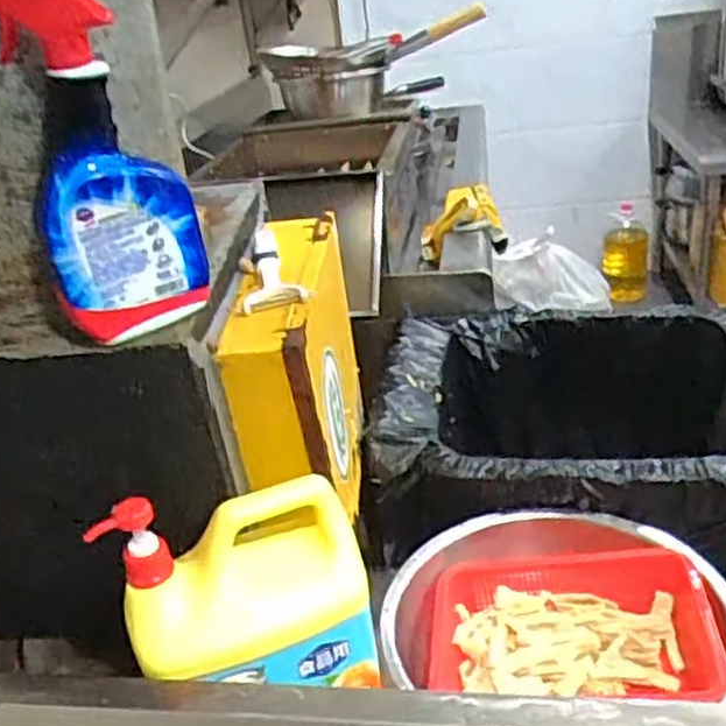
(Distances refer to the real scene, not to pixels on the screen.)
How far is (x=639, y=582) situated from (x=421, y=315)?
2.069 ft

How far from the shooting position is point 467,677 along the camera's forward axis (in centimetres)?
81.2

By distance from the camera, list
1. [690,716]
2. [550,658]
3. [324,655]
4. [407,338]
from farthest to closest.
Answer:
[407,338] > [550,658] > [324,655] > [690,716]

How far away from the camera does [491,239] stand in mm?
1549

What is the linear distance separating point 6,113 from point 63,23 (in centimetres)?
10.1

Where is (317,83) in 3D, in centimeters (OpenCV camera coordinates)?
(-10.7, -65.6, 189.0)

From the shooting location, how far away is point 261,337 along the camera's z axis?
0.724m

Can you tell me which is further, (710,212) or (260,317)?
(710,212)

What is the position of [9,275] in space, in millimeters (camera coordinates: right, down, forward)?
(-305, -75, 690)

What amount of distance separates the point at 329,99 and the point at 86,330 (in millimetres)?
1419

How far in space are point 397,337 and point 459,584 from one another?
457 millimetres

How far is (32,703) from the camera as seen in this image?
631mm

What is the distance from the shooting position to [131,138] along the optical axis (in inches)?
27.23

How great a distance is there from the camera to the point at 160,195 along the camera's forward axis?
2.127 feet

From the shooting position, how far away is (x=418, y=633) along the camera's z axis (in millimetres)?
877

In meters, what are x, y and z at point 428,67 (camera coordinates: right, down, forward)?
(0.224, -1.018, 2.780)

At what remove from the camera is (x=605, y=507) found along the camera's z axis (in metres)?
0.921

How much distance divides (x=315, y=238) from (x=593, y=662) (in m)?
0.528

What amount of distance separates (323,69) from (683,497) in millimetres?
1390

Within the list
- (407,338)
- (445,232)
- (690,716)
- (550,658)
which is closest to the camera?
(690,716)

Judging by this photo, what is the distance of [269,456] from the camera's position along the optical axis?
775 mm

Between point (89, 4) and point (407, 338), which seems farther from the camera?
point (407, 338)

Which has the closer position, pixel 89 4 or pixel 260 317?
pixel 89 4
